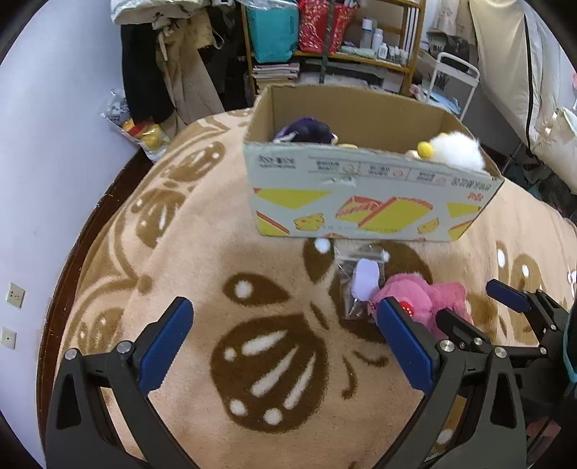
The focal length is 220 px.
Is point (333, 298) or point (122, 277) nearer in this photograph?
point (333, 298)

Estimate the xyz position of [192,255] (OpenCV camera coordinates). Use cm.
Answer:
(-10.1, 2.2, 22.7)

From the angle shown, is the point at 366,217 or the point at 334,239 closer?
the point at 366,217

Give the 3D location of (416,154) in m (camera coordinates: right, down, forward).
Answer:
(0.157, -0.097, 0.221)

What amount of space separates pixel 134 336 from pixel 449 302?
30.6cm

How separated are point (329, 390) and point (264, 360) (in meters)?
0.065

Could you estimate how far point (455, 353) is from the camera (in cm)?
5.6

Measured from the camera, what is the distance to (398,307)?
0.093 m

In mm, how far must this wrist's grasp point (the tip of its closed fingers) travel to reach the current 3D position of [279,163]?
86

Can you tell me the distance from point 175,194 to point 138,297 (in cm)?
15.3

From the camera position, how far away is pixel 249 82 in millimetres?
806

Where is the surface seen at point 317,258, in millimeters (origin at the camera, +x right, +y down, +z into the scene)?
(31, 23, 218)

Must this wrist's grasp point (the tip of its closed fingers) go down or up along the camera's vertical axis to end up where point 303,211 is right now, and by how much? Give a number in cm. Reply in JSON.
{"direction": "up", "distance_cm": 5.5}

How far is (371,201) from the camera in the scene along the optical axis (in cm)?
17.4

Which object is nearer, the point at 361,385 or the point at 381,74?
the point at 361,385

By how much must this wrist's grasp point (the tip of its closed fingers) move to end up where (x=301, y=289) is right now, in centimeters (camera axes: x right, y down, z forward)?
(1.5, 1.6, 7.4)

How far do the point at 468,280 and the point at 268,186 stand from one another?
0.259 m

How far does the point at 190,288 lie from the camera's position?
0.207 metres

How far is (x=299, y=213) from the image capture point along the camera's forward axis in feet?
0.637

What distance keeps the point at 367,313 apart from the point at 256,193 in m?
0.149

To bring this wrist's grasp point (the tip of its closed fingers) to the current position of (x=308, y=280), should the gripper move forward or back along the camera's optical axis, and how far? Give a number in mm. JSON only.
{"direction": "forward", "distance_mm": 78}

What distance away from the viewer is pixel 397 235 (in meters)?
0.214

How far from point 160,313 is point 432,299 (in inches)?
10.21

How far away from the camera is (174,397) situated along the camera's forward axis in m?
0.152

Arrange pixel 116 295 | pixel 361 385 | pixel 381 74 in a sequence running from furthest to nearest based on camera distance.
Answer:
pixel 381 74, pixel 116 295, pixel 361 385

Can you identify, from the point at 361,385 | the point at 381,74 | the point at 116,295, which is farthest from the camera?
the point at 381,74

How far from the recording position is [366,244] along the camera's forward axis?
226 millimetres
